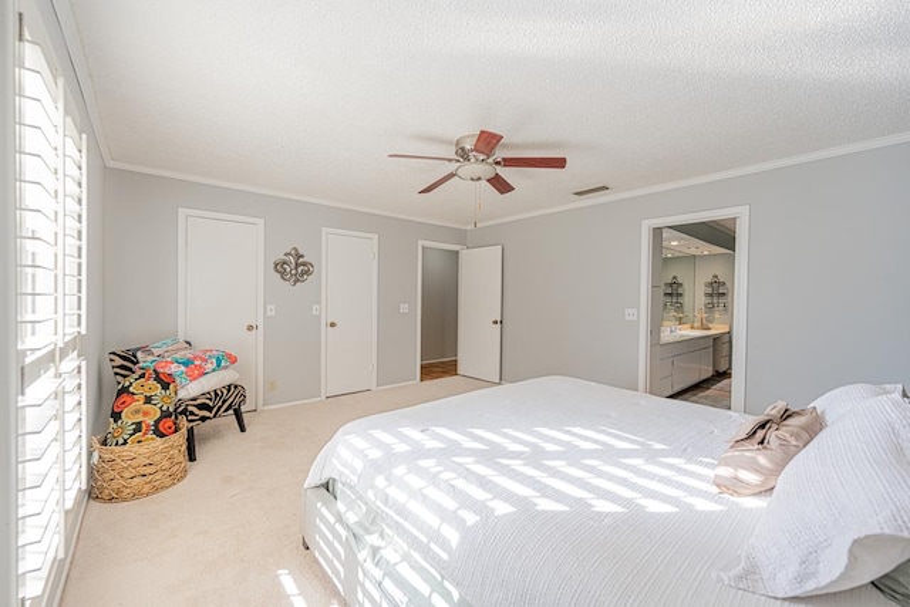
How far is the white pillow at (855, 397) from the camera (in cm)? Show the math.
Opposite edges: (817, 412), (901, 384)
True span ~ 33.4 cm
Span in the image = sqrt((901 - 817)**2 + (412 - 384)**2) = 89 px
Focal length ~ 390 px
Distance from the camera = focal length * true span / span in the image = 390 * 33.4 / 89 = 146.4 cm
